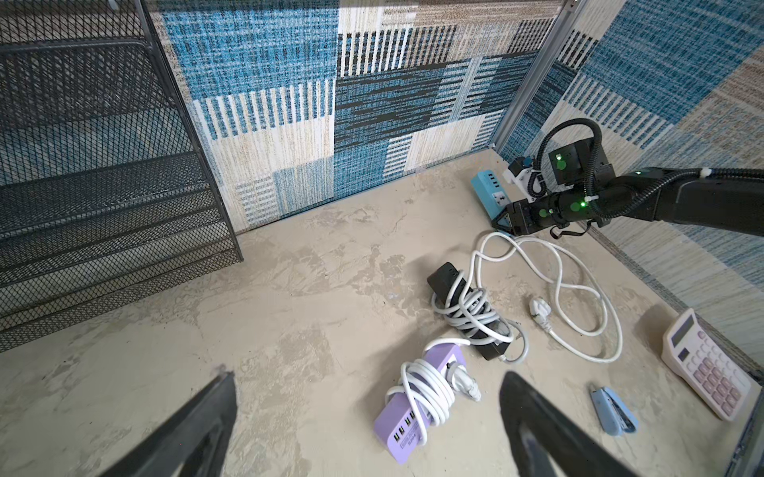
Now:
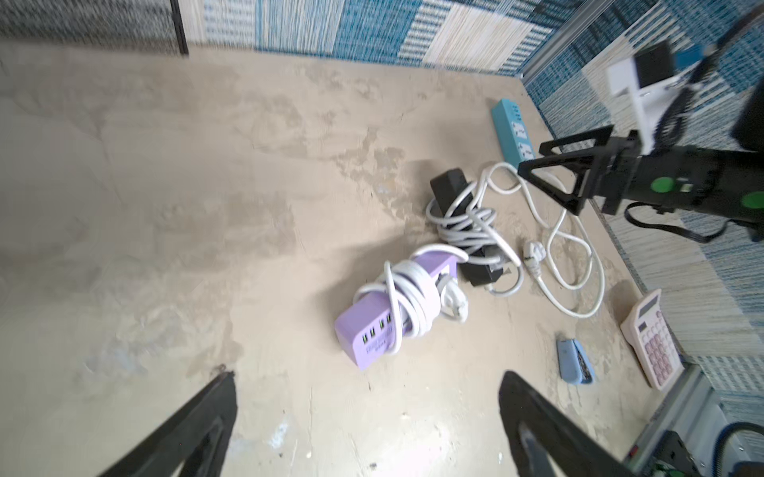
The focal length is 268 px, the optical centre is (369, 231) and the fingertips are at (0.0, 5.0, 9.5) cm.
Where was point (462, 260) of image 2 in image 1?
[466, 344]
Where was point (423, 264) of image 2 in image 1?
[431, 359]
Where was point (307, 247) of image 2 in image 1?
[343, 364]
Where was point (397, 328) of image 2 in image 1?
[420, 422]
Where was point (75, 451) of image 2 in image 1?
out of view
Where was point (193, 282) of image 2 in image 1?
[268, 416]
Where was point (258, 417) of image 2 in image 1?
out of view
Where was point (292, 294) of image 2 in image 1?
[338, 408]
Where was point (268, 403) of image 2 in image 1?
out of view
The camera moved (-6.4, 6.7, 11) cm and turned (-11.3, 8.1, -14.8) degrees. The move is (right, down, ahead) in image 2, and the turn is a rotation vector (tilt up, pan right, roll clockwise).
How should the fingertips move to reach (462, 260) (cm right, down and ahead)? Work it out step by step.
In image 1: (466, 344)
Lens distortion: small
With the camera's turn undone = (466, 344) rotated by (11.3, -8.1, 14.8) degrees = (398, 298)
Shift in x = 398 - 462 = -64 px
Pixels from centre = 398 - 369 = 29 px
Depth = (focal length * move right - pixels from centre * move ahead) / shift = (268 * (-6.4) - 29 * 11) / (-64) = (-1715.2 - 319) / (-64) = -2034.2 / (-64) = 31.8 cm
Right of the camera ≈ 11.1 cm
Down from the camera ≈ 3.2 cm
Offset = (right, down, depth) - fingertips = (11.1, 3.2, 31.8) - (0.0, 5.0, 9.5) = (11.1, -1.8, 22.3) cm
Would the fingertips close on that exact spot? no
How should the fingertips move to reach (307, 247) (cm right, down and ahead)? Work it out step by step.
In image 1: (343, 364)
Lens distortion: small, but non-square pixels can throw off triangulation
Depth by eye ≈ 31.9 cm
Right of the camera ≈ -7.4 cm
Down from the camera ≈ 1.7 cm
Offset = (right, down, depth) - fingertips = (-7.4, 1.7, 31.9) - (0.0, 5.0, 9.5) = (-7.4, -3.3, 22.4) cm
Would the fingertips close on that exact spot? no
